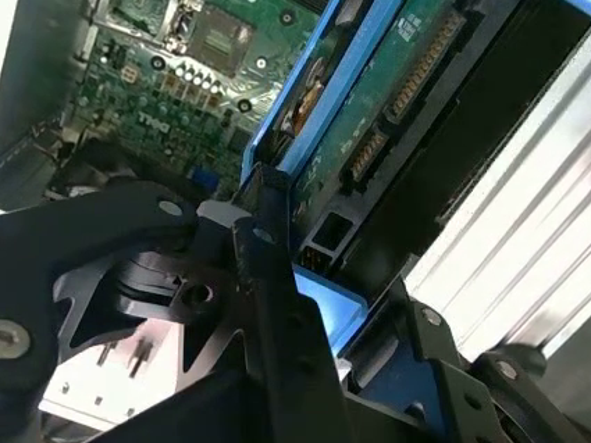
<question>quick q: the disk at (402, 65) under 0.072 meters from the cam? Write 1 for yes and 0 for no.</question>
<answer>0</answer>
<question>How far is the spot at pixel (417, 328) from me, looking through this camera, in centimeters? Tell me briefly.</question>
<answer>The spot at pixel (417, 328) sits 11.7 centimeters from the camera.</answer>
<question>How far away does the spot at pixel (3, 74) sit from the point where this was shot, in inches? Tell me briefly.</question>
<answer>In this image, the depth of the spot at pixel (3, 74) is roughly 11.8 inches.</answer>
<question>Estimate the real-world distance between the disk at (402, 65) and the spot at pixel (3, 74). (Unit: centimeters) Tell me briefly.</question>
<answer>The distance separating the disk at (402, 65) and the spot at pixel (3, 74) is roughly 26.2 centimeters.</answer>
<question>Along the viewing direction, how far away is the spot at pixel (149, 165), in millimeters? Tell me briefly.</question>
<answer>Looking through the camera, the spot at pixel (149, 165) is about 418 millimeters away.</answer>
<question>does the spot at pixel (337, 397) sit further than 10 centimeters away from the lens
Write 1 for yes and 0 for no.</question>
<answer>0</answer>
